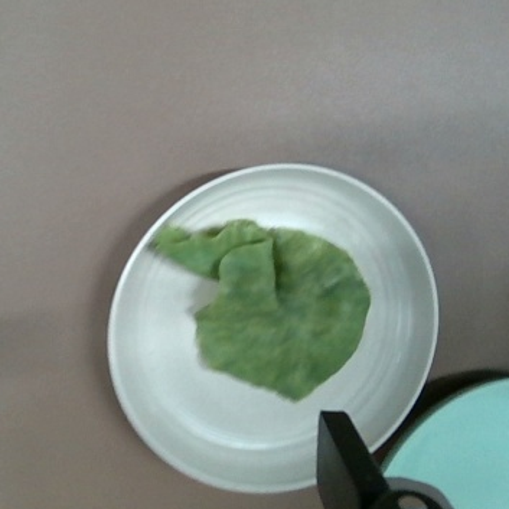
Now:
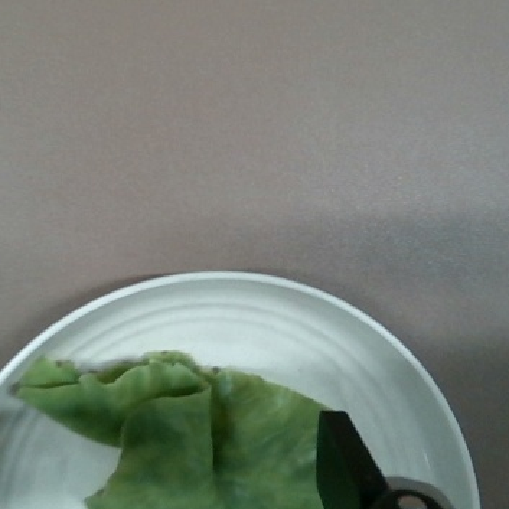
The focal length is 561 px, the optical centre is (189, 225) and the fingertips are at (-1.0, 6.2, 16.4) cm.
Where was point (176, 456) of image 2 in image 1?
[253, 282]
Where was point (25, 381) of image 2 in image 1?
[157, 240]
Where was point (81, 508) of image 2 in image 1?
[191, 319]
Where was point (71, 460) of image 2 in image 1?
[184, 289]
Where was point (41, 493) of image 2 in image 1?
[166, 311]
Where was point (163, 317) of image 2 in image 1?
[238, 196]
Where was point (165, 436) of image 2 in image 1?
[245, 270]
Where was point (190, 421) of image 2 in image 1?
[261, 259]
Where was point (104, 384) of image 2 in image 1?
[208, 239]
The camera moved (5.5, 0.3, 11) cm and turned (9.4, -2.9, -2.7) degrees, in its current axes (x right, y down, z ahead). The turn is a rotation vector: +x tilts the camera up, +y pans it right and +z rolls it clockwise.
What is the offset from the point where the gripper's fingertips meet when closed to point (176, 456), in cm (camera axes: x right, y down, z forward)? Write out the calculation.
In image 1: (253, 282)
Lens distortion: small
With the camera's turn undone = (253, 282) rotated by (-9.4, 2.9, 2.7) degrees = (279, 382)
Disparity in x = 279 - 176 = 103 px
Pixels from centre = 279 - 189 = 90 px
Depth = (focal length * move right - pixels from centre * move ahead) / disparity = (561 * 5.5 - 90 * 11) / 103 = (3085.5 - 990) / 103 = 2095.5 / 103 = 20.3 cm
Right of the camera = (x - centre x) * depth / focal length = (176 - 189) * 20.3 / 561 = -0.5 cm
Down from the camera = (y - centre y) * depth / focal length = (456 - 225) * 20.3 / 561 = 8.4 cm
Offset = (right, down, depth) - fingertips = (-0.5, 8.4, 20.3) - (-1.0, 6.2, 16.4) = (0.5, 2.2, 3.9) cm
Between the fingers? no
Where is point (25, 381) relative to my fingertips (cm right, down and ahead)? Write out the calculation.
In image 1: (157, 240)
Lens distortion: small
With the camera's turn undone = (157, 240) rotated by (-9.4, 2.9, 2.7) degrees = (182, 332)
Disparity in x = 182 - 25 = 157 px
Pixels from centre = 182 - 189 = -7 px
Depth = (focal length * move right - pixels from centre * move ahead) / disparity = (561 * 5.5 - (-7) * 11) / 157 = (3085.5 - (-77)) / 157 = 3162.5 / 157 = 20.1 cm
Right of the camera = (x - centre x) * depth / focal length = (25 - 189) * 20.1 / 561 = -5.9 cm
Down from the camera = (y - centre y) * depth / focal length = (381 - 225) * 20.1 / 561 = 5.6 cm
Offset = (right, down, depth) - fingertips = (-5.9, 5.6, 20.1) - (-1.0, 6.2, 16.4) = (-4.9, -0.6, 3.7) cm
Between the fingers? no
